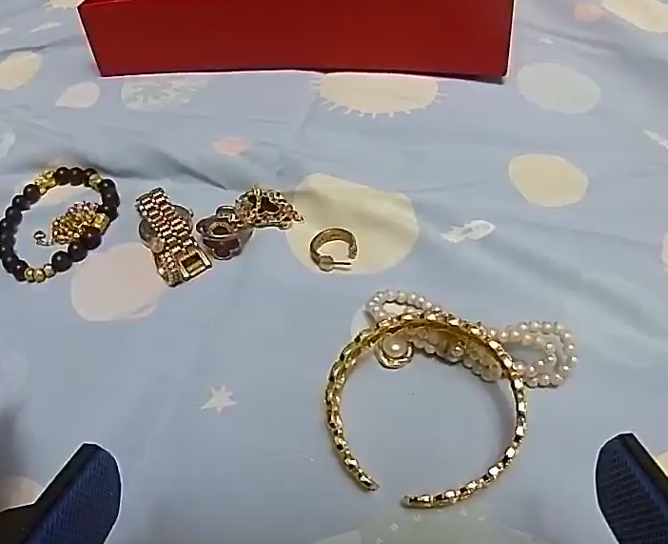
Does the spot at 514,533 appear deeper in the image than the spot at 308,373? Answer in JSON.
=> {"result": false}
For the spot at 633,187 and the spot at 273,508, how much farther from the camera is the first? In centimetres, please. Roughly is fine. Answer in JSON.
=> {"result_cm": 7}
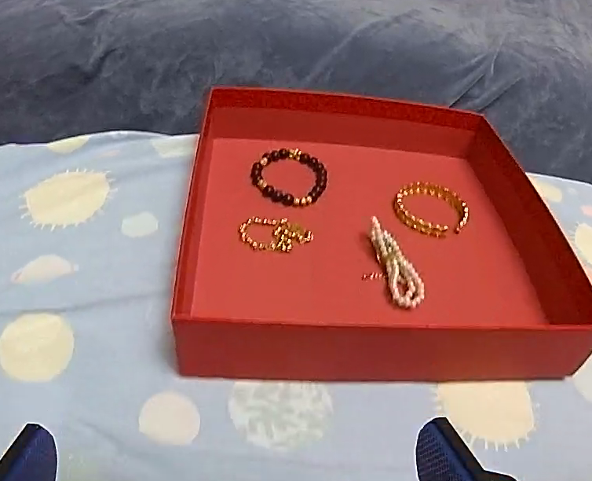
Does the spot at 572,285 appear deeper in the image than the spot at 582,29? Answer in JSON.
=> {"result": false}
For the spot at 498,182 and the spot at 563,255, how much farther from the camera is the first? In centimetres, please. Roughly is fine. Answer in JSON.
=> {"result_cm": 9}
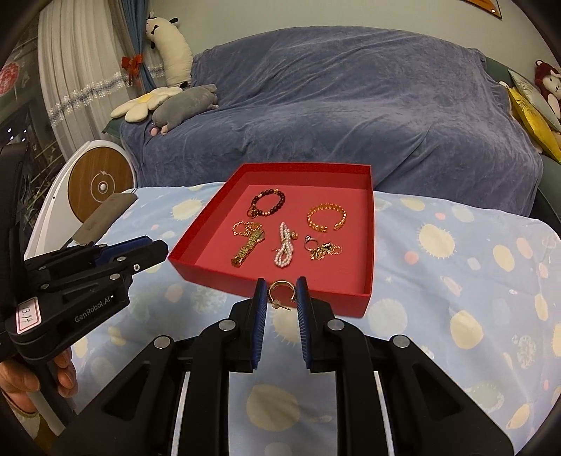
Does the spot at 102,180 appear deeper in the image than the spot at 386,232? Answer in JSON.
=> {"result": true}
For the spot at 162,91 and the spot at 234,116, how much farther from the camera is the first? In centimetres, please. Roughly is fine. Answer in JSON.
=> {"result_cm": 15}
